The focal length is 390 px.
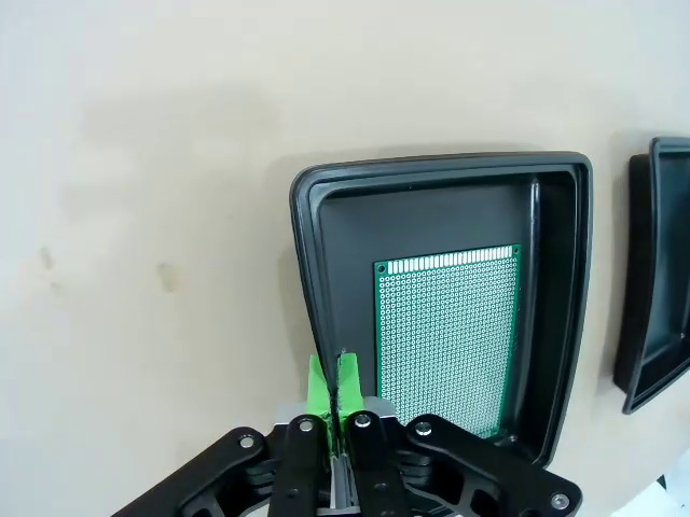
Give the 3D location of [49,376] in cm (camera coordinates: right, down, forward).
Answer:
(-13.5, 5.2, 13.7)

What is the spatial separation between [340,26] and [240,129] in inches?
2.24

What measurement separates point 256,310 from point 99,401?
3.46 inches

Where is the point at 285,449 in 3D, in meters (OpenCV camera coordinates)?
(-0.015, 0.048, 0.092)

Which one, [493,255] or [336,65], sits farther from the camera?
[493,255]

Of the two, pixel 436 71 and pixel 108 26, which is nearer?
pixel 108 26

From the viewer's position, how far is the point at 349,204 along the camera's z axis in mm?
142

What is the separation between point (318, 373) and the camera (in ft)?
0.435

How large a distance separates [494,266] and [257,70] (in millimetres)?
127

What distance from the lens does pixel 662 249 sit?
8.25 inches

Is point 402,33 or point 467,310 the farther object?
point 467,310

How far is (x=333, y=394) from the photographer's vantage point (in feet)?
0.411

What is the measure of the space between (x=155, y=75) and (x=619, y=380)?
0.316 metres

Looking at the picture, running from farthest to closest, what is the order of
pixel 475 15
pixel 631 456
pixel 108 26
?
1. pixel 631 456
2. pixel 475 15
3. pixel 108 26

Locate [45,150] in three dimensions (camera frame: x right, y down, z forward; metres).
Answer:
(-0.117, -0.045, 0.117)

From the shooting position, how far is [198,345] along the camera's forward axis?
0.151 metres

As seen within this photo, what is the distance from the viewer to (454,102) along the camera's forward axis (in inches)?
6.00

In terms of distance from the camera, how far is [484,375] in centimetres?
17.8

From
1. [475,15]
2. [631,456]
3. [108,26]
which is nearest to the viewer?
[108,26]

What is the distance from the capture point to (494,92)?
0.509 ft

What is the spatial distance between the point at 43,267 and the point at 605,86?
0.965ft

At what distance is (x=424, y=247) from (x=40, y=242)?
0.158 m

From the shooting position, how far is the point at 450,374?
0.563 ft
